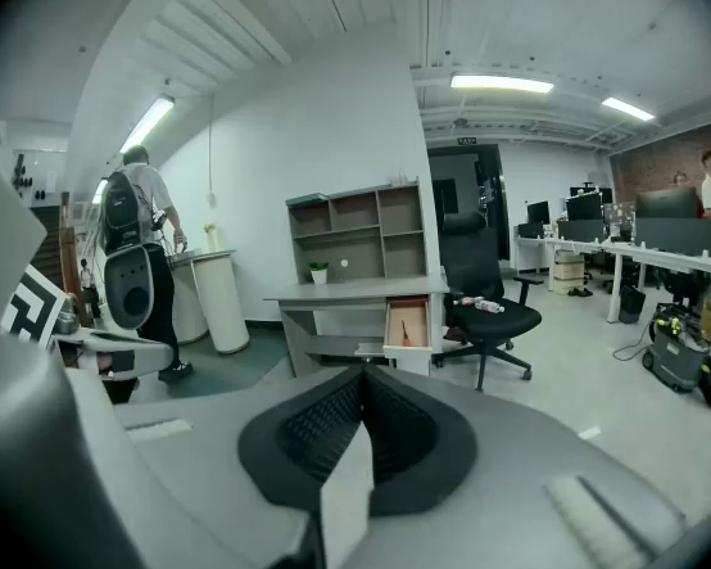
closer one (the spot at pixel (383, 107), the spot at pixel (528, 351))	the spot at pixel (383, 107)
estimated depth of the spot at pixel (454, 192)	355.6 centimeters
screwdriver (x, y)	(406, 328)
